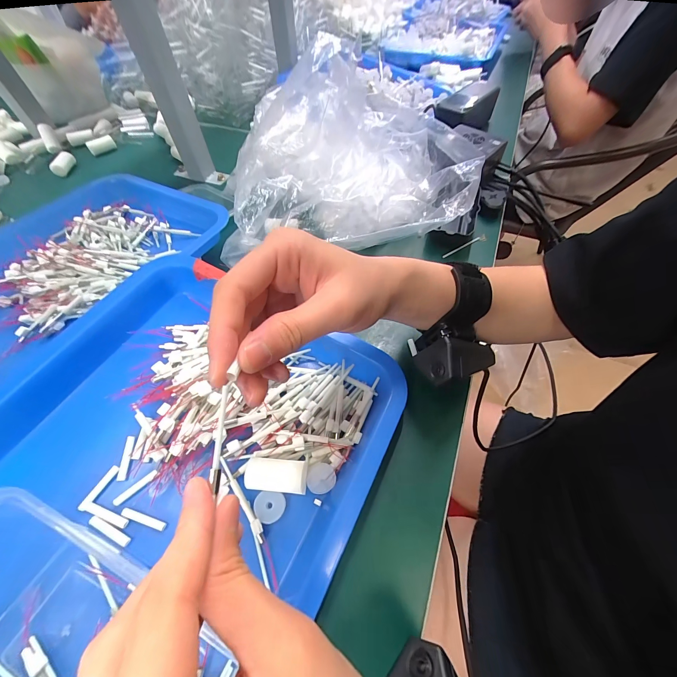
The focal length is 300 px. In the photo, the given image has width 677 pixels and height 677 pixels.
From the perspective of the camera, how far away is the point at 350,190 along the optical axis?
0.305 metres

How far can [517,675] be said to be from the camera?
30.5cm

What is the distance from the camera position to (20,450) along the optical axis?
21.8cm

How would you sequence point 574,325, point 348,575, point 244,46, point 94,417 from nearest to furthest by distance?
point 348,575
point 94,417
point 574,325
point 244,46

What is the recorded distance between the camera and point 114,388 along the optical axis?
246 mm

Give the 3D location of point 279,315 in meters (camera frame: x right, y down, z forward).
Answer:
(-0.028, -0.011, 0.141)

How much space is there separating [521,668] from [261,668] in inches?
15.35

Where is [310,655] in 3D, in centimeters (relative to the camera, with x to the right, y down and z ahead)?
(-0.8, 9.2, 8.6)

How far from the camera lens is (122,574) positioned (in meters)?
0.186

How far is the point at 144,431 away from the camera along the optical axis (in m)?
0.220

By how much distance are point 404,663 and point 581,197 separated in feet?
3.584

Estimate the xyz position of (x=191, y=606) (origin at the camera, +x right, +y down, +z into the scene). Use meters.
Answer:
(-0.040, 0.073, 0.081)

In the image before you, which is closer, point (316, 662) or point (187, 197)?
point (316, 662)

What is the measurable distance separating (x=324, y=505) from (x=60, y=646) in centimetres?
16.3

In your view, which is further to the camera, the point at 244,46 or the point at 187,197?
the point at 244,46

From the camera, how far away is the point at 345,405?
0.250 metres

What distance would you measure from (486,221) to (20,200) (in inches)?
26.84

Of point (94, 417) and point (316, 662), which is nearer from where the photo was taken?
point (316, 662)

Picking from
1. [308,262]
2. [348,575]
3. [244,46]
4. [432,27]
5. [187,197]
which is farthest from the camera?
[432,27]

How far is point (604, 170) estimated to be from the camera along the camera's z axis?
2.472 ft

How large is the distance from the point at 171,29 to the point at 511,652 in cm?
113.3

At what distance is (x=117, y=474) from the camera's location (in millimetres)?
212

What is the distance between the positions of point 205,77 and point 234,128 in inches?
6.25
